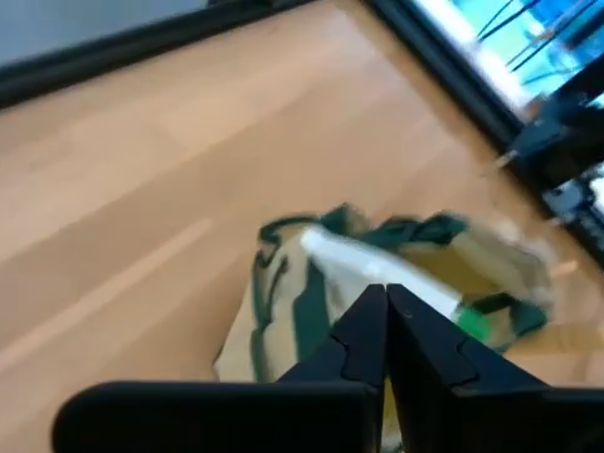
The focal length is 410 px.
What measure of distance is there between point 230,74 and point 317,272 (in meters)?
0.284

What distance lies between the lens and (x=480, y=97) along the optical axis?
547 mm

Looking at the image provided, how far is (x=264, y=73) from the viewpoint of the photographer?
1.416 feet

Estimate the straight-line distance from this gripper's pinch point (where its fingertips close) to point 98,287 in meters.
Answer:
0.250

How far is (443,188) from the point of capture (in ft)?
1.521

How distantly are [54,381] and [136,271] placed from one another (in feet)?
0.275

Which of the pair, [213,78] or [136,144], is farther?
[213,78]

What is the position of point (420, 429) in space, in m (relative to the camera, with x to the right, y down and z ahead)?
(0.021, 0.036, 0.070)

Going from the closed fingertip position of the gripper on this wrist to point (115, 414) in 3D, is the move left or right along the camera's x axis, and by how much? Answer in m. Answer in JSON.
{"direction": "left", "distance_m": 0.038}

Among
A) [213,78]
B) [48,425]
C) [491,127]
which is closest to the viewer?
[48,425]

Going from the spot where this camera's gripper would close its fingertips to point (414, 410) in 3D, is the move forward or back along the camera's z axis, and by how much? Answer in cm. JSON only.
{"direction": "back", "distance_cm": 3.4}

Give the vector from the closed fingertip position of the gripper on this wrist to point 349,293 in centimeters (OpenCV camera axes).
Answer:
(0.1, 1.2, 8.4)

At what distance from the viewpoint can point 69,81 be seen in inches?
13.62

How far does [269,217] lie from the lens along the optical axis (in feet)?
1.207

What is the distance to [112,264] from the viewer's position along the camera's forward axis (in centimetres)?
30.7

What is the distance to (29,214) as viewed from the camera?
0.301m

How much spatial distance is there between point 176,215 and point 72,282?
8.6 cm

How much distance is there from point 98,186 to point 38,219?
0.045 meters

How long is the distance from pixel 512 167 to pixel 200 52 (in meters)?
0.406

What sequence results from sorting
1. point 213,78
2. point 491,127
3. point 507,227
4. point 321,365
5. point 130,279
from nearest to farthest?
point 321,365 < point 130,279 < point 213,78 < point 507,227 < point 491,127

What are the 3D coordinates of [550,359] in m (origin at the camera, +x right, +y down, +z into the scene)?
(0.274, 0.147, 0.419)

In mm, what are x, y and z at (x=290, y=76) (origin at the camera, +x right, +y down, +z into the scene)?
(-12, -162, 443)

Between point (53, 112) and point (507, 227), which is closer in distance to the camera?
point (53, 112)

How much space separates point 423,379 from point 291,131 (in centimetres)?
36.8

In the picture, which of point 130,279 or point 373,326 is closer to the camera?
point 373,326

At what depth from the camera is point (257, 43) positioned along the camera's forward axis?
1.456ft

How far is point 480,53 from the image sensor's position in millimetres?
597
